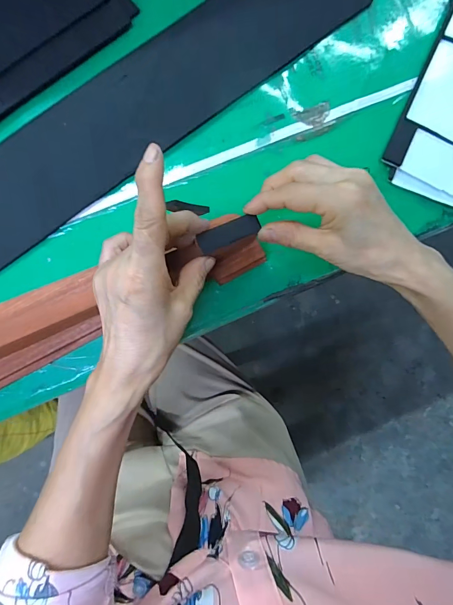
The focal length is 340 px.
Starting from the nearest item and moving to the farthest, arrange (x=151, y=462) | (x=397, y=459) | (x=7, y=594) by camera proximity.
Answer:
(x=7, y=594) < (x=151, y=462) < (x=397, y=459)

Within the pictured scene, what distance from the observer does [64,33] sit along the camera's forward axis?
1.083ft

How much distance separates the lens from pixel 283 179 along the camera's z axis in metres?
0.249

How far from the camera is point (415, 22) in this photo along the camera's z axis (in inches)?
14.02

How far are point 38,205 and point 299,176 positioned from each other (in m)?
0.249

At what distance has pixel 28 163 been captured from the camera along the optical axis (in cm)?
32.3

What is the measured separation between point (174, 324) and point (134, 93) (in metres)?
0.245

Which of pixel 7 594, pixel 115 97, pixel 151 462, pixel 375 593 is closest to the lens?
pixel 375 593

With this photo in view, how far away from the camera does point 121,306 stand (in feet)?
0.682

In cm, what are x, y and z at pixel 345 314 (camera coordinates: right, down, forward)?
(36.0, 3.5, 102.5)

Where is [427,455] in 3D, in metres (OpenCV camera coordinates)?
(0.596, 0.451, 1.005)

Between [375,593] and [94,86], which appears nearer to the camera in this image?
[375,593]

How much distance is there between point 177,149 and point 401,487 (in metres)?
1.151

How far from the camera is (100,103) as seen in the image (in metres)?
0.324

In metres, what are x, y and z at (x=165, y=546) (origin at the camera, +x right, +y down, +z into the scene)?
(-0.059, 0.237, 0.331)

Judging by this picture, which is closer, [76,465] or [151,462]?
[76,465]

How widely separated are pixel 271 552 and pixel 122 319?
0.163m

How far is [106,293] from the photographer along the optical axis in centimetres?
21.5

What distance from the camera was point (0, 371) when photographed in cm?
29.4

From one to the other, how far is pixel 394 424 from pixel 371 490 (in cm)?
21.9

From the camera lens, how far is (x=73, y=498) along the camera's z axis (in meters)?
0.214

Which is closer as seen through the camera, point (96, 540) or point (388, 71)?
point (96, 540)

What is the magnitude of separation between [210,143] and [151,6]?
0.146m
